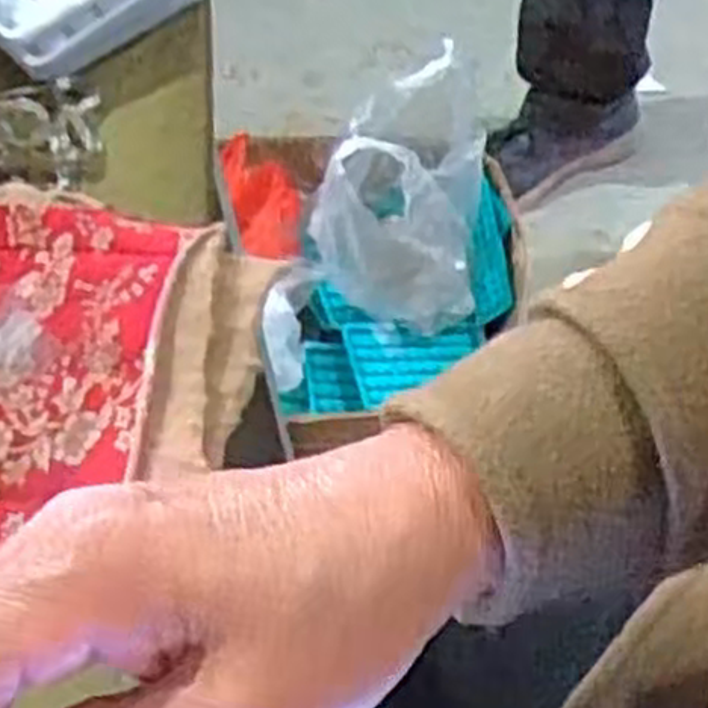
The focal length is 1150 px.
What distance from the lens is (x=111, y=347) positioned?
0.42 m

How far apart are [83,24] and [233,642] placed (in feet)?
1.17

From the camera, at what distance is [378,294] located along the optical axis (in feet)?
3.15

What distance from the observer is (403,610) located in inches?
9.49

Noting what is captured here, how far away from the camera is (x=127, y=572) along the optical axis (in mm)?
223

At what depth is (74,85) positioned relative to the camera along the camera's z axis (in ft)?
1.70

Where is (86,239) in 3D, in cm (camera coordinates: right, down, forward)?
(-9.8, -4.2, 44.6)

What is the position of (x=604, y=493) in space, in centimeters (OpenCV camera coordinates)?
(5.7, 3.2, 25.8)

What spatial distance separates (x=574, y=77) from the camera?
1.30 meters

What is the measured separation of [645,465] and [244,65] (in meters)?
1.34

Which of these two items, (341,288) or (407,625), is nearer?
(407,625)

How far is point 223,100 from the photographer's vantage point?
152.5 centimetres

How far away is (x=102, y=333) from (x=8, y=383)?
36 millimetres

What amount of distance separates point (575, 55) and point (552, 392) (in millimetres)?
1087

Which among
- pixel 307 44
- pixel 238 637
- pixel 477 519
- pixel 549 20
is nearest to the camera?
pixel 238 637

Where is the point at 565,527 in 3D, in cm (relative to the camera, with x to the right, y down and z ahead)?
(4.8, 3.9, 25.6)

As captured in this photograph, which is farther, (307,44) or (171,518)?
(307,44)

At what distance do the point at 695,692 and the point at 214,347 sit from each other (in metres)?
0.22

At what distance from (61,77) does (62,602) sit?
342 mm

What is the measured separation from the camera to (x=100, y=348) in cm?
42.1

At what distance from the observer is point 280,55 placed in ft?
5.10

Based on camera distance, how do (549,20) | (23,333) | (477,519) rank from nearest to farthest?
(477,519), (23,333), (549,20)

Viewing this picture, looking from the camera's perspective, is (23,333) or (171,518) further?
(23,333)
